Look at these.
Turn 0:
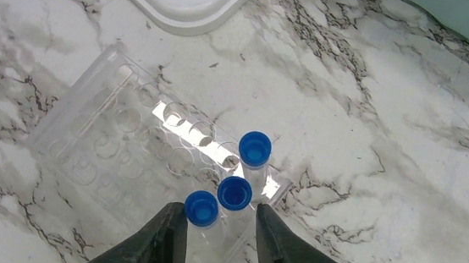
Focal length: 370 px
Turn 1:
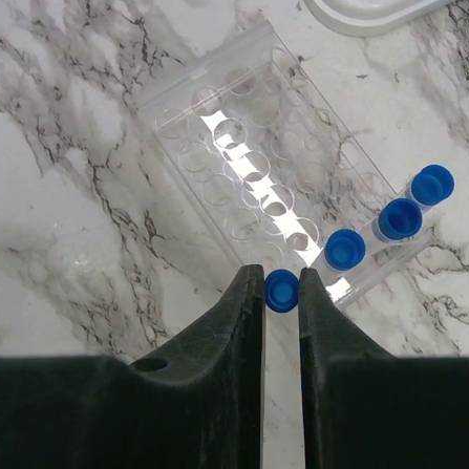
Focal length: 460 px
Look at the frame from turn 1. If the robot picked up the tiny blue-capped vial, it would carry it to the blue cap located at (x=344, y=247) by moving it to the left in the frame.
